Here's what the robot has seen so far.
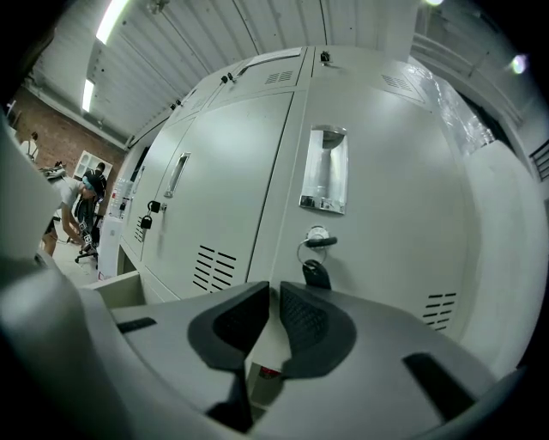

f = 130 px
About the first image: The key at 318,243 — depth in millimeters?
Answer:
about 111mm
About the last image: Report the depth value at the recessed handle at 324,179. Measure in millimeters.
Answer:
about 129mm
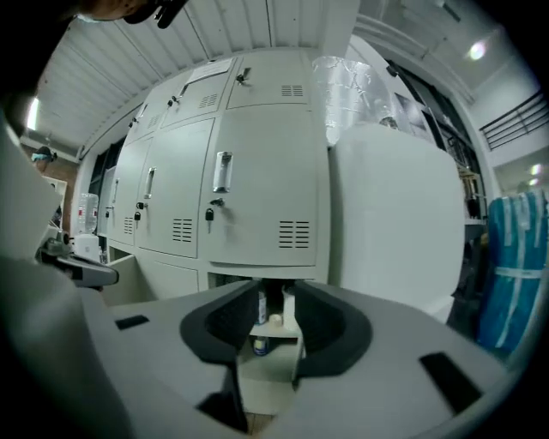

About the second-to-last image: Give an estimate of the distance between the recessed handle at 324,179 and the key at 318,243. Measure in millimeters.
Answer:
about 68mm
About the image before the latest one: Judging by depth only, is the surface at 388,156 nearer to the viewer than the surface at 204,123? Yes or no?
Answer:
yes
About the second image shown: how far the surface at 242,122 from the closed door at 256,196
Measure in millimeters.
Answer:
about 228mm
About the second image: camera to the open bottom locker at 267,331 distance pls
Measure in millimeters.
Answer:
about 331mm
